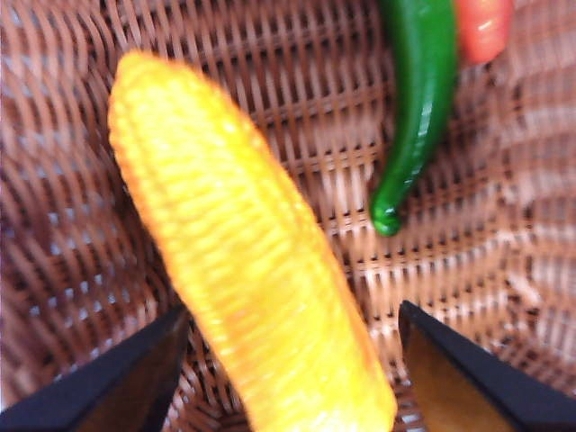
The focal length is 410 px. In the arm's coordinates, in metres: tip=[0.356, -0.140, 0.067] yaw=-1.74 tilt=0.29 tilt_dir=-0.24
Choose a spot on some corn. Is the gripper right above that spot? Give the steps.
Corn: pixel (253, 271)
Going straight down, the gripper lands at: (297, 314)
Error right in the image ≈ -0.013 m
Error up in the image ≈ 0.016 m
Image right, in the arm's axes = (cos(yaw), sin(yaw)) = (cos(-1.74), sin(-1.74)) = (-0.168, -0.986)
Image up, in the arm's axes = (-sin(yaw), cos(yaw)) = (0.986, -0.168)
Move = error right × image right + error up × image up = -0.013 × (-0.168, -0.986) + 0.016 × (0.986, -0.168) = (0.018, 0.010) m
Target = tip + move = (0.356, -0.140) + (0.018, 0.010) = (0.374, -0.130) m
Distance to move = √(0.018² + 0.010²) = 0.021 m
Lined up (within 0.02 m)? 0.021 ≥ 0.02, so no
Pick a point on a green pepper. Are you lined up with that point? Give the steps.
Green pepper: pixel (414, 118)
Going straight down, the gripper lands at: (297, 314)
Error right in the image ≈ 0.038 m
Error up in the image ≈ 0.060 m
Image right, in the arm's axes = (cos(yaw), sin(yaw)) = (cos(-1.74), sin(-1.74)) = (-0.168, -0.986)
Image up, in the arm's axes = (-sin(yaw), cos(yaw)) = (0.986, -0.168)
Move = error right × image right + error up × image up = 0.038 × (-0.168, -0.986) + 0.060 × (0.986, -0.168) = (0.053, -0.048) m
Target = tip + move = (0.356, -0.140) + (0.053, -0.048) = (0.409, -0.188) m
Distance to move = √(0.053² + (-0.048)²) = 0.072 m
Lined up (within 0.02 m)? 0.072 ≥ 0.02, so no
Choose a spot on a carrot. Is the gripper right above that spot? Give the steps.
Carrot: pixel (481, 27)
Going straight down, the gripper lands at: (297, 314)
Error right in the image ≈ 0.060 m
Error up in the image ≈ 0.089 m
Image right, in the arm's axes = (cos(yaw), sin(yaw)) = (cos(-1.74), sin(-1.74)) = (-0.168, -0.986)
Image up, in the arm's axes = (-sin(yaw), cos(yaw)) = (0.986, -0.168)
Move = error right × image right + error up × image up = 0.060 × (-0.168, -0.986) + 0.089 × (0.986, -0.168) = (0.078, -0.074) m
Target = tip + move = (0.356, -0.140) + (0.078, -0.074) = (0.434, -0.214) m
Distance to move = √(0.078² + (-0.074)²) = 0.108 m
Lined up (within 0.02 m)? 0.108 ≥ 0.02, so no
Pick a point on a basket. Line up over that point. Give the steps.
Basket: pixel (271, 90)
Going straight down, the gripper lands at: (297, 314)
Error right in the image ≈ -0.009 m
Error up in the image ≈ 0.074 m
Image right, in the arm's axes = (cos(yaw), sin(yaw)) = (cos(-1.74), sin(-1.74)) = (-0.168, -0.986)
Image up, in the arm's axes = (-sin(yaw), cos(yaw)) = (0.986, -0.168)
Move = error right × image right + error up × image up = -0.009 × (-0.168, -0.986) + 0.074 × (0.986, -0.168) = (0.074, -0.004) m
Target = tip + move = (0.356, -0.140) + (0.074, -0.004) = (0.430, -0.144) m
Distance to move = √(0.074² + (-0.004)²) = 0.074 m
Lined up to begin with (within 0.02 m)? 0.074 ≥ 0.02, so no
